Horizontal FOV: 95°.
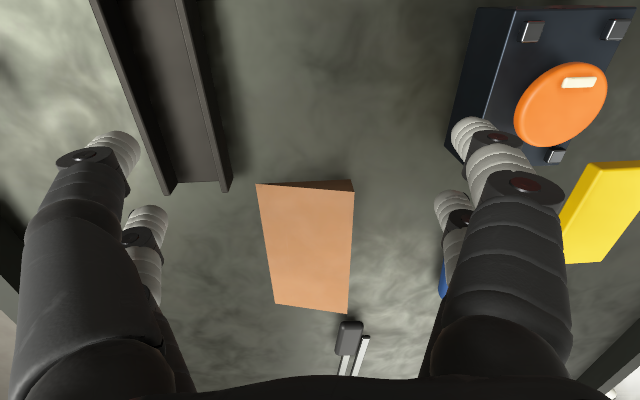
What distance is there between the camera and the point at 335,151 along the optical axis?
34.8cm

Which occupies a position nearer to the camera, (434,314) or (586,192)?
(586,192)

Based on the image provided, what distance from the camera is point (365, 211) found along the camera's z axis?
0.402m

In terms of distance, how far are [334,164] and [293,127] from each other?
0.067m

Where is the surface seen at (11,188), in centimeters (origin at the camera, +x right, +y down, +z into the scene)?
(-36.5, -1.4, 34.7)

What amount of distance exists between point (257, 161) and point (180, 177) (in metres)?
0.092

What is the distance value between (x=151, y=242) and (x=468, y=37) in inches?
12.78

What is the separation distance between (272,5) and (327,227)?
249 mm

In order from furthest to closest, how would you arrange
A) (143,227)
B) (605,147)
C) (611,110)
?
(605,147)
(611,110)
(143,227)

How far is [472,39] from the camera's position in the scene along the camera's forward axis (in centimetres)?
28.2

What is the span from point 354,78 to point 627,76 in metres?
0.301

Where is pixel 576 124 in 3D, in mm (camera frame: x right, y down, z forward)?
(220, -65, 252)

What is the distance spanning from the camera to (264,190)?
1.210ft

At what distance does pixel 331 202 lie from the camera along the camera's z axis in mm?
361

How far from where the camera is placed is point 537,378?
0.117ft

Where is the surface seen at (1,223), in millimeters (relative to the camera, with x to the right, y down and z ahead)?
(-399, 29, 367)

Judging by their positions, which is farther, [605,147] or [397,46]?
[605,147]

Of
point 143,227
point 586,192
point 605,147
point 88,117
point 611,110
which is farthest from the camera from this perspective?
point 605,147

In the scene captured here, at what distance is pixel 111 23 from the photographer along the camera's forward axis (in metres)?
0.238

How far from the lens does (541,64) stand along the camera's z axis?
9.78 inches

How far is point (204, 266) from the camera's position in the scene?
17.36 inches

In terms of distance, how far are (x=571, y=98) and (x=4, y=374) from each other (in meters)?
3.369

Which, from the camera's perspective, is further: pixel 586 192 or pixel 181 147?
pixel 181 147
